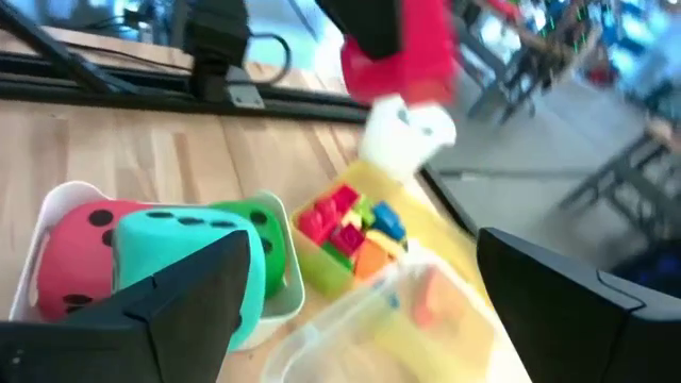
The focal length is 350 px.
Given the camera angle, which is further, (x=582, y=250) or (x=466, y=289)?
(x=582, y=250)

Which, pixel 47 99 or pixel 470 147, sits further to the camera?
pixel 470 147

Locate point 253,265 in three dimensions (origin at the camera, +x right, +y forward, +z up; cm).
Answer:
(-5.2, 21.3, -4.6)

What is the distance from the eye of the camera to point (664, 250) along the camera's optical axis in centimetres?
211.5

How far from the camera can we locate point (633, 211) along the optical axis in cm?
272.8

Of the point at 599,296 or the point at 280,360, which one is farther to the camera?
the point at 280,360

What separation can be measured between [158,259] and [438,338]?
270 mm

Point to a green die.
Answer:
[266, 239]

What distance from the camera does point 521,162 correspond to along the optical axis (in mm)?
3142

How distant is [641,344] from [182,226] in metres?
0.210

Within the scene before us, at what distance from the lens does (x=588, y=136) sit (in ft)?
14.102

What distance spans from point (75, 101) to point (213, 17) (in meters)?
0.204

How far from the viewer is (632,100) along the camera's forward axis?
4.190m

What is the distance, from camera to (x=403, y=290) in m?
0.295

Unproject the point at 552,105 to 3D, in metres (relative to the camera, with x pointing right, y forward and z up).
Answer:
(2.812, 4.538, 1.100)

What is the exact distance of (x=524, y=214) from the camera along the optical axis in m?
2.526

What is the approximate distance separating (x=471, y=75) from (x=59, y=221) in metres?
3.783

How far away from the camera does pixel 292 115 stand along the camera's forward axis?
61.0 cm
